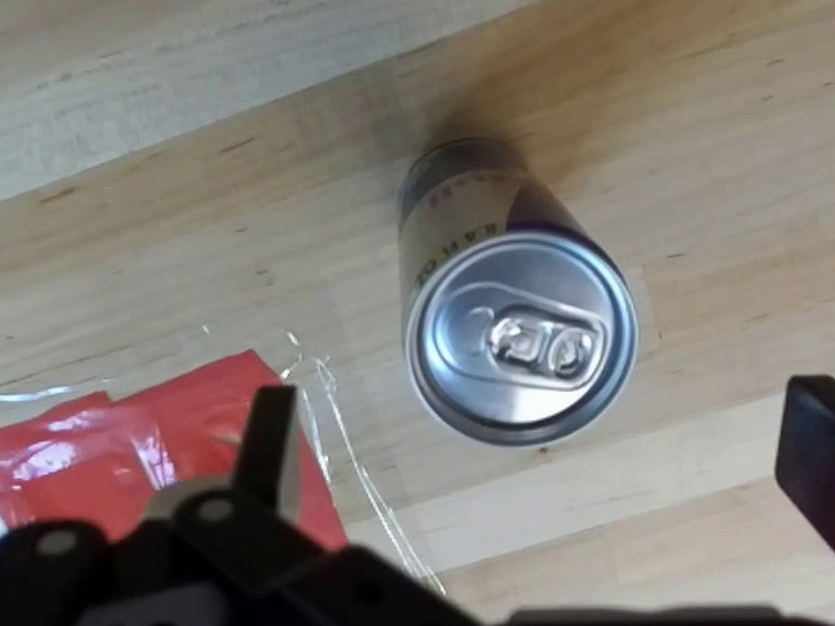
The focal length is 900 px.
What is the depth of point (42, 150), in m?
0.321
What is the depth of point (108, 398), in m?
0.351
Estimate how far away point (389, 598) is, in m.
0.092
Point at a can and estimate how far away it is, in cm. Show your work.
Position in the image: (523, 339)
Endpoints: (403, 297), (626, 286)
Size in the image = sqrt((626 - 403)^2 + (297 - 286)^2) = 223 px
Actual size: about 4.9 cm
Depth = focal length * actual size / size in the image = 900 * 4.9 / 223 = 19.8 cm
